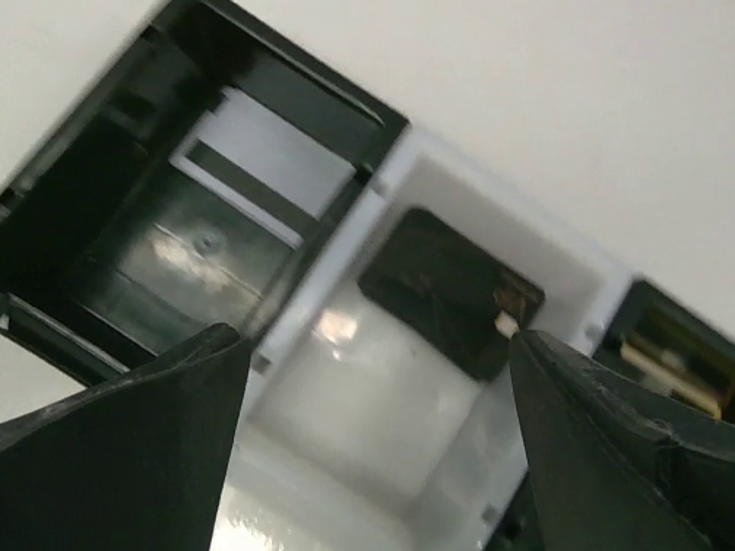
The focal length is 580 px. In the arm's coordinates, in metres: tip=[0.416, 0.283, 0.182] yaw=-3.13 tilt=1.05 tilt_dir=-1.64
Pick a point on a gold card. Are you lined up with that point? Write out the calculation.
Gold card: at (684, 388)
Going straight down, the gripper lands at: (343, 355)
Gap right in the image ≈ 0.157 m
Gap up in the image ≈ -0.016 m
Image right, in the arm's axes = (cos(yaw), sin(yaw)) = (cos(-3.13), sin(-3.13)) = (-1.000, -0.012)
Image up, in the arm's axes = (-sin(yaw), cos(yaw)) = (0.012, -1.000)
Move = gap right × image right + gap up × image up = 0.157 × (-1.000, -0.012) + (-0.016) × (0.012, -1.000) = (-0.157, 0.014) m
Goal = tip + move = (0.416, 0.283) + (-0.157, 0.014) = (0.259, 0.297) m
Length of the move = √((-0.157)² + 0.014²) = 0.158 m
Lined up (within 0.02 m)? 0.158 ≥ 0.02, so no
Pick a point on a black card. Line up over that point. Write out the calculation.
Black card: at (443, 288)
Going straight down, the gripper lands at: (343, 355)
Gap right in the image ≈ 0.052 m
Gap up in the image ≈ 0.036 m
Image right, in the arm's axes = (cos(yaw), sin(yaw)) = (cos(-3.13), sin(-3.13)) = (-1.000, -0.012)
Image up, in the arm's axes = (-sin(yaw), cos(yaw)) = (0.012, -1.000)
Move = gap right × image right + gap up × image up = 0.052 × (-1.000, -0.012) + 0.036 × (0.012, -1.000) = (-0.052, -0.037) m
Goal = tip + move = (0.416, 0.283) + (-0.052, -0.037) = (0.364, 0.246) m
Length of the move = √((-0.052)² + (-0.037)²) = 0.064 m
Already lined up (within 0.02 m)? 0.064 ≥ 0.02, so no
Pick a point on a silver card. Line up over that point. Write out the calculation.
Silver card: at (268, 162)
Going straight down, the gripper lands at: (343, 355)
Gap right in the image ≈ -0.044 m
Gap up in the image ≈ 0.106 m
Image right, in the arm's axes = (cos(yaw), sin(yaw)) = (cos(-3.13), sin(-3.13)) = (-1.000, -0.012)
Image up, in the arm's axes = (-sin(yaw), cos(yaw)) = (0.012, -1.000)
Move = gap right × image right + gap up × image up = -0.044 × (-1.000, -0.012) + 0.106 × (0.012, -1.000) = (0.045, -0.105) m
Goal = tip + move = (0.416, 0.283) + (0.045, -0.105) = (0.461, 0.178) m
Length of the move = √(0.045² + (-0.105)²) = 0.114 m
Already lined up (within 0.02 m)? 0.114 ≥ 0.02, so no
